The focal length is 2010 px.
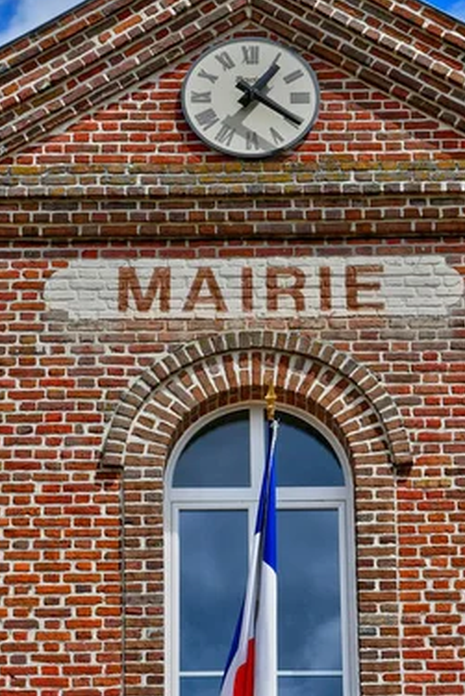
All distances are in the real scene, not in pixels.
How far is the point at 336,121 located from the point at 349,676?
3770 mm

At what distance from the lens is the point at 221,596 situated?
12508mm

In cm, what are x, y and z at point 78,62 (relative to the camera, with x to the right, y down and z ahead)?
(-103, -192, 1357)

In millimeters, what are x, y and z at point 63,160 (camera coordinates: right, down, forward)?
(-1123, -1253, 13436)

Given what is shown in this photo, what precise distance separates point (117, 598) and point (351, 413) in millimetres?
1896

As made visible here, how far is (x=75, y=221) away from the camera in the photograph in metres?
13.1

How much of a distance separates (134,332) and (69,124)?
1.61 metres

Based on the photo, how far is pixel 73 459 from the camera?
12.5 metres

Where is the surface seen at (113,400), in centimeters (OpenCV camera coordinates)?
(-75, 33, 1270)

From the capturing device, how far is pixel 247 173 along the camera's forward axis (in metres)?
13.3

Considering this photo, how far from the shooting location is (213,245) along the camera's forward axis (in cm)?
1314

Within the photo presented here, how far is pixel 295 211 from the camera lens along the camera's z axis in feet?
43.2

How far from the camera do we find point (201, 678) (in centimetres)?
1223

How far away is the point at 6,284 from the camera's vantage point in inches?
513

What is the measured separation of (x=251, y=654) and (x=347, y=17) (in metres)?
4.72

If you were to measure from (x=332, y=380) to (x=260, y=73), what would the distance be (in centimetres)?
228

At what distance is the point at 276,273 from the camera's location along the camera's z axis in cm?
1307

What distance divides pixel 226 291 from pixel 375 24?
7.33 ft
